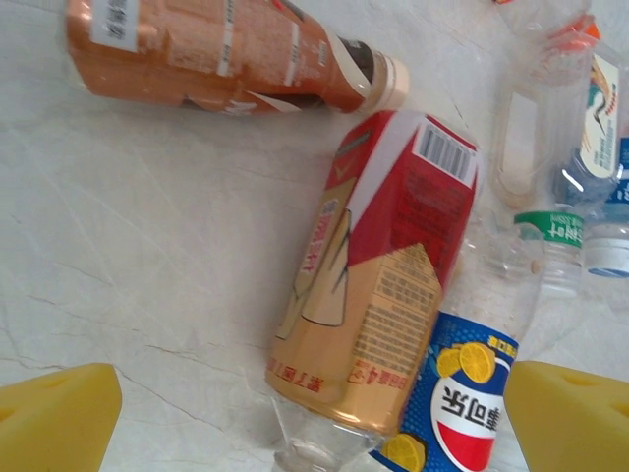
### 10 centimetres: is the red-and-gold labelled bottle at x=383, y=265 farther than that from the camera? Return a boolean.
true

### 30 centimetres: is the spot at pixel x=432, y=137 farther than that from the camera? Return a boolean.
false

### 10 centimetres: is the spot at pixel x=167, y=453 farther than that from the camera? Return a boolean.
true

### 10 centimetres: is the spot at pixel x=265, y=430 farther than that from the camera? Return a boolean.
true

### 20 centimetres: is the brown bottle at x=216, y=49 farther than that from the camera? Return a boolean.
false

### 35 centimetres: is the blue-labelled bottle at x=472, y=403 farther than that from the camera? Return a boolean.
false

